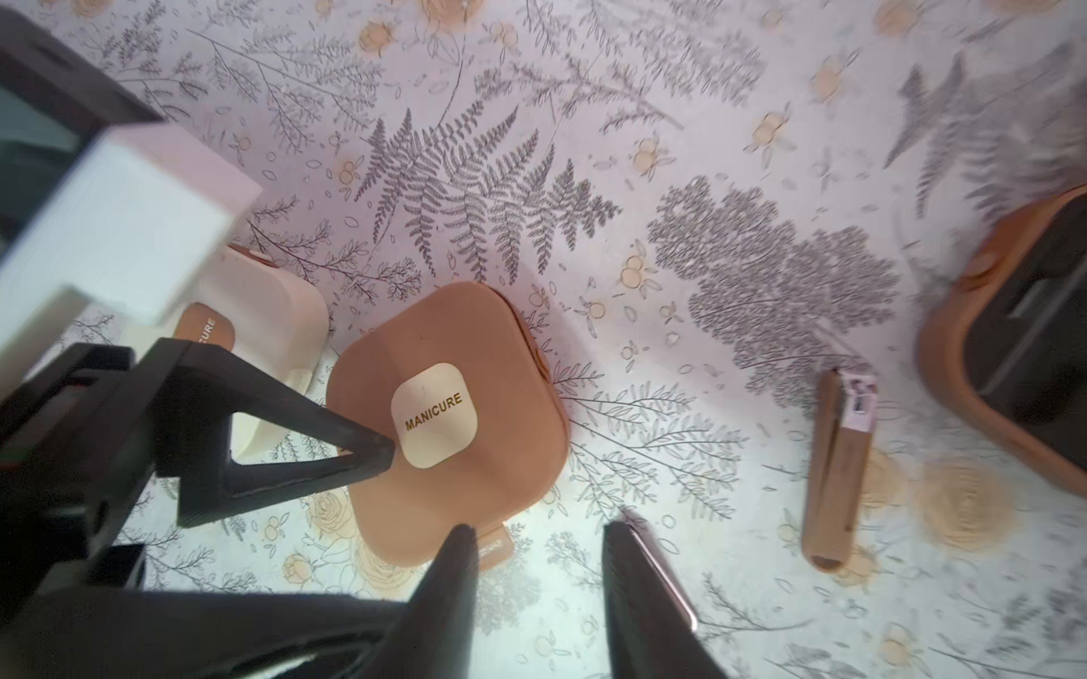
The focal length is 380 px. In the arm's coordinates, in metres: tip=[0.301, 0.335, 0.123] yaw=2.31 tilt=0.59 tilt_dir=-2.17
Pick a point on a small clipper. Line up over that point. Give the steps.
Small clipper: pixel (847, 392)
Where the gripper would land: (572, 460)
Gap right in the image ≈ 0.127 m
Gap up in the image ≈ 0.035 m
Image right, in the arm's axes = (cos(yaw), sin(yaw)) = (cos(2.31), sin(2.31)) = (-0.674, 0.739)
Image up, in the arm's axes = (-sin(yaw), cos(yaw)) = (-0.739, -0.674)
Move = gap right · image right + gap up · image up = 0.127 · (-0.674, 0.739) + 0.035 · (-0.739, -0.674) = (-0.111, 0.070) m
New position = tip + move = (0.301, 0.335) + (-0.111, 0.070) = (0.190, 0.405) m
Length of the move = √((-0.111)² + 0.070²) = 0.131 m
Lined up already (within 0.02 m)? 0.131 ≥ 0.02, so no
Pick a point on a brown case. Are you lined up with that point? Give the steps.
Brown case: pixel (466, 329)
Where the gripper would land: (572, 460)
Gap right in the image ≈ -0.050 m
Gap up in the image ≈ 0.064 m
Image right, in the arm's axes = (cos(yaw), sin(yaw)) = (cos(2.31), sin(2.31)) = (-0.674, 0.739)
Image up, in the arm's axes = (-sin(yaw), cos(yaw)) = (-0.739, -0.674)
Move = gap right · image right + gap up · image up = -0.050 · (-0.674, 0.739) + 0.064 · (-0.739, -0.674) = (-0.014, -0.080) m
New position = tip + move = (0.301, 0.335) + (-0.014, -0.080) = (0.287, 0.255) m
Length of the move = √((-0.014)² + (-0.080)²) = 0.081 m
Lined up (within 0.02 m)? 0.081 ≥ 0.02, so no
